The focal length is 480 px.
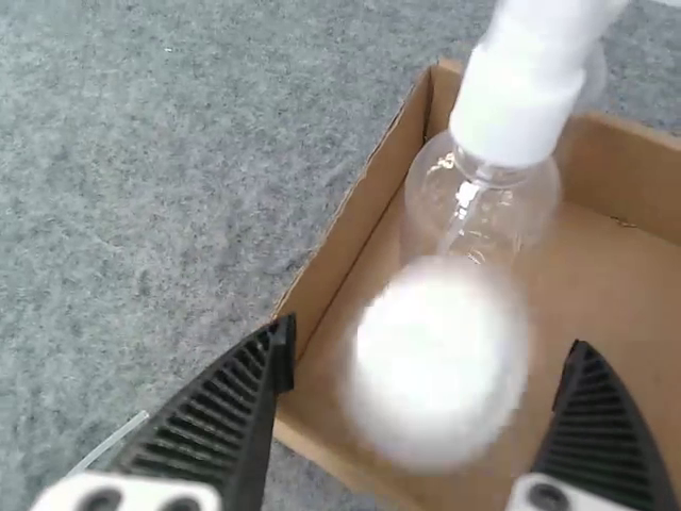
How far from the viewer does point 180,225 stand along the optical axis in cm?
24.5

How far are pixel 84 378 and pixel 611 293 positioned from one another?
242mm

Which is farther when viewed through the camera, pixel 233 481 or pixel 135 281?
pixel 135 281

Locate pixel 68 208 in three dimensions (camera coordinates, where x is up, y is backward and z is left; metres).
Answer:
(0.025, -0.254, 0.149)

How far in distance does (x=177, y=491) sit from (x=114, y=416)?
150 mm

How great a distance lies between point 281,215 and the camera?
24.8 centimetres

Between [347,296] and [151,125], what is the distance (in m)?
0.155

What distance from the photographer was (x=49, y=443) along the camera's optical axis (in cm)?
19.9

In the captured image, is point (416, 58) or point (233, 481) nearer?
point (233, 481)

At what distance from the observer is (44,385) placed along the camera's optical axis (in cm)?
20.9

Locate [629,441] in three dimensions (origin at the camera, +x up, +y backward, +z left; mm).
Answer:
(-32, -82, -48)

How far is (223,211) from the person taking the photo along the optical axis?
0.248 meters

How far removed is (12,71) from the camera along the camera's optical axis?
0.308m

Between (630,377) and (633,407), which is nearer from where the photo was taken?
(633,407)

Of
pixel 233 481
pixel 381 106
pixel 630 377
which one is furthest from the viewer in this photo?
pixel 381 106

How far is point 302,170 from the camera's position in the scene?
263 mm

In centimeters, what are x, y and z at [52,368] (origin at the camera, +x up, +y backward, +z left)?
(-5.0, -21.3, 13.2)

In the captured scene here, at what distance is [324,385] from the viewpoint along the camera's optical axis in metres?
0.218

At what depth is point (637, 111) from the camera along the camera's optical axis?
254mm

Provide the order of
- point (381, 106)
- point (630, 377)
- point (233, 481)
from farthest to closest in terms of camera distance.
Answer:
1. point (381, 106)
2. point (630, 377)
3. point (233, 481)

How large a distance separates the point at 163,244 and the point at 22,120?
0.137 m

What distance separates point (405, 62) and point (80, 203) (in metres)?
0.204

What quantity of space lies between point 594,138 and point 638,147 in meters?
0.019
